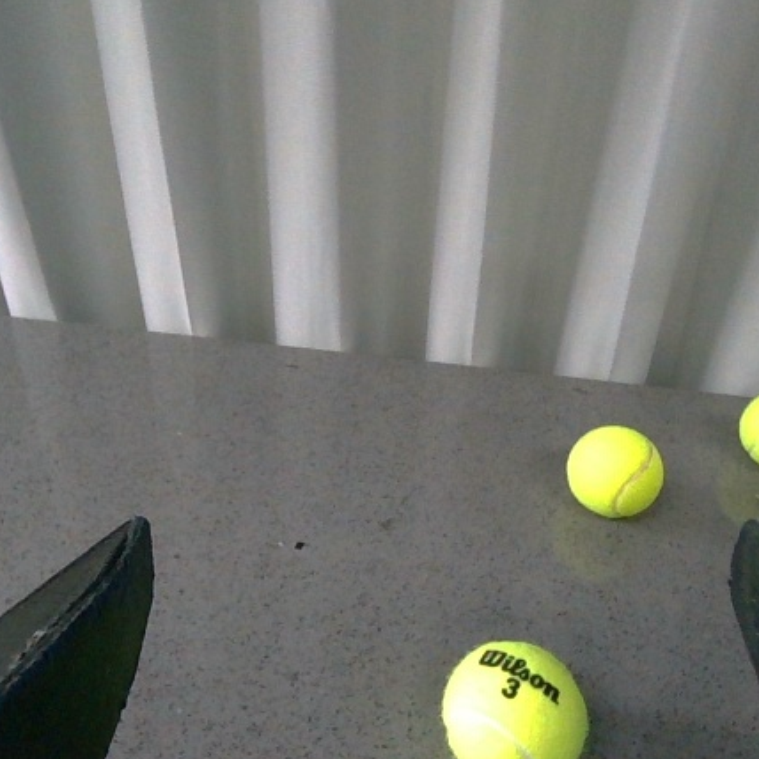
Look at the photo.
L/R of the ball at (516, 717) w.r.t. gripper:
right
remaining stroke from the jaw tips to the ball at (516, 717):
12.8 cm
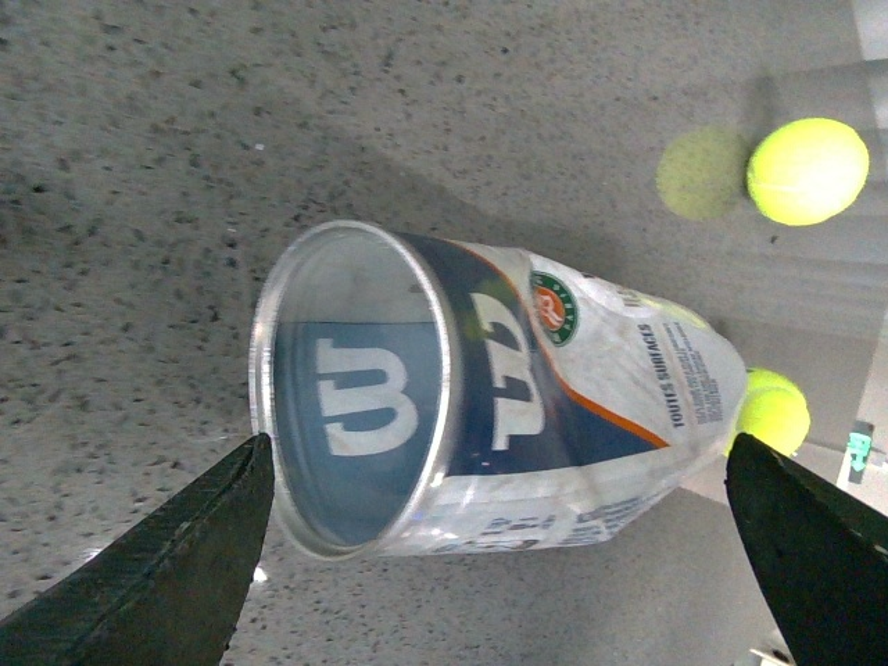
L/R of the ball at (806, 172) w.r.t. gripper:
right
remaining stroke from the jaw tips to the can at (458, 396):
1.1 cm
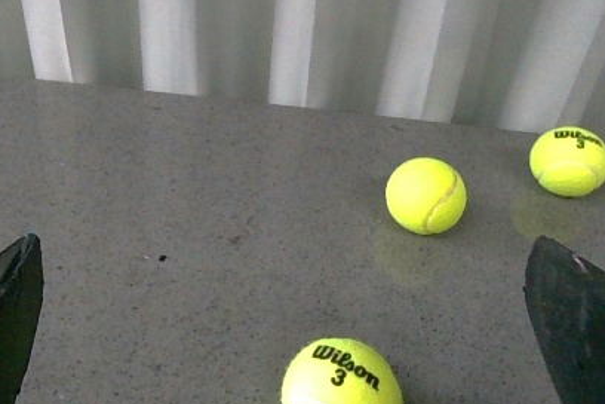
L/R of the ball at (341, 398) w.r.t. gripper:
right
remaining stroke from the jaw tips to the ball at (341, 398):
12.9 cm
